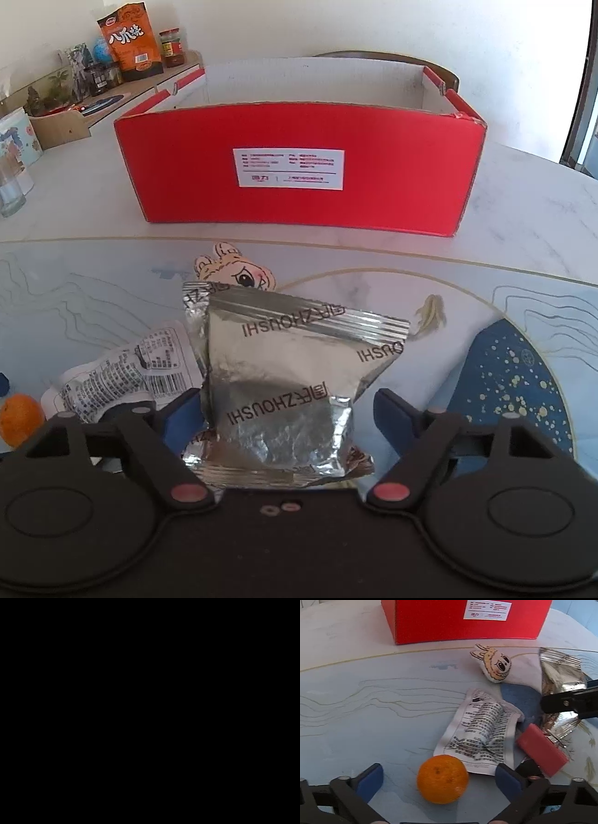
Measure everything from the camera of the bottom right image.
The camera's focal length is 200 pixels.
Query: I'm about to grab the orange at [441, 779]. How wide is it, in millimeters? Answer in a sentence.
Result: To fit around the orange at [441, 779], the fingers should spread 35 millimeters.
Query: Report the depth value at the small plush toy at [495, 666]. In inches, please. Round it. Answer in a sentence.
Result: The camera sees the small plush toy at [495, 666] at a depth of 9 inches.
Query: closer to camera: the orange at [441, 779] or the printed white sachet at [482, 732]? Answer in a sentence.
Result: Looking at the orange at [441, 779] and the printed white sachet at [482, 732], what sits nearer the lens is the orange.
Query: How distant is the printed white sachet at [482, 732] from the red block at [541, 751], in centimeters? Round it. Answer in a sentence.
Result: The red block at [541, 751] and the printed white sachet at [482, 732] are 6 centimeters apart.
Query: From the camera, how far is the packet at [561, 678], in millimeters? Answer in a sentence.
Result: The camera is separated from the packet at [561, 678] by 179 millimeters.
